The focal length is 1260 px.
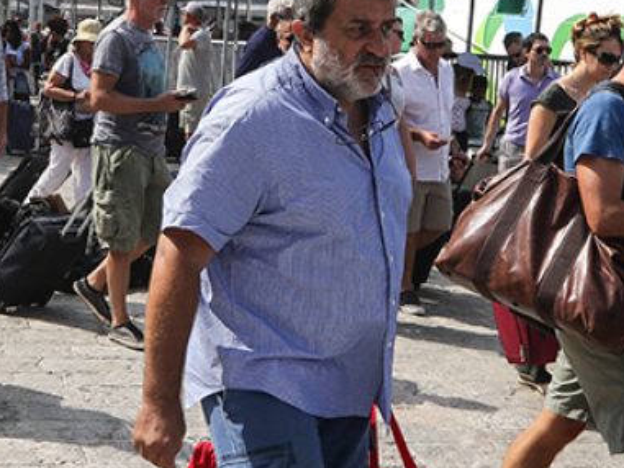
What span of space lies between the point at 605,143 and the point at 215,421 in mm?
1487

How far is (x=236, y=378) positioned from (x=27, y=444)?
8.76 feet

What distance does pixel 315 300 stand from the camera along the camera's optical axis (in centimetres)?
258

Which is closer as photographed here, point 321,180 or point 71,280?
point 321,180

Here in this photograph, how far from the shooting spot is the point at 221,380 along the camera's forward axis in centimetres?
260

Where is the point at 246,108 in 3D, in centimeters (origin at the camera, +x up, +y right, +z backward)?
(26, -13, -256)

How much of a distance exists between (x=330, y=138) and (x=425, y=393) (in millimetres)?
3826

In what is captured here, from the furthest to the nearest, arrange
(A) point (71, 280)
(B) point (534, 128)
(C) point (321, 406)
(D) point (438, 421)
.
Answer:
(A) point (71, 280) → (D) point (438, 421) → (B) point (534, 128) → (C) point (321, 406)

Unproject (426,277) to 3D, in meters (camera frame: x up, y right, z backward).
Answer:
(-0.29, 0.78, -8.90)

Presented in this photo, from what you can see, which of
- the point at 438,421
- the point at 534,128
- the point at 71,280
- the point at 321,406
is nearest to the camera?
the point at 321,406

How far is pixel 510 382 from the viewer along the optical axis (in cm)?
668

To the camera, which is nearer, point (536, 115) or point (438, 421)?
point (536, 115)

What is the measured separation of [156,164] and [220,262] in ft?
13.6

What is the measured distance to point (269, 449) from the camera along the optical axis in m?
2.51

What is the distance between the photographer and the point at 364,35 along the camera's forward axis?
2.62m

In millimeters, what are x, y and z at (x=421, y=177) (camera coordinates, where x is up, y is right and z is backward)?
(348, 655, -7732)

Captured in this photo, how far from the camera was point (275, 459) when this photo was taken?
8.23 feet

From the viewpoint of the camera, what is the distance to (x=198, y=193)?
8.27ft

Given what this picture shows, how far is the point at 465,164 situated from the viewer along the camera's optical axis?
349 inches

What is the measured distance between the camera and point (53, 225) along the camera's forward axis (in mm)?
7404

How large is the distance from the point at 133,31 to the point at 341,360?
165 inches

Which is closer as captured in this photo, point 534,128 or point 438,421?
point 534,128

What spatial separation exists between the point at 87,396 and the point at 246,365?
11.0 ft
